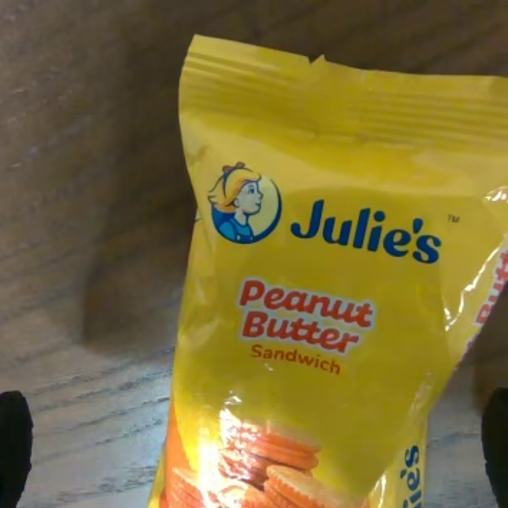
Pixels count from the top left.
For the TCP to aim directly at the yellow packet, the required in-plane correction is 0.020 m to the right and 0.052 m up.
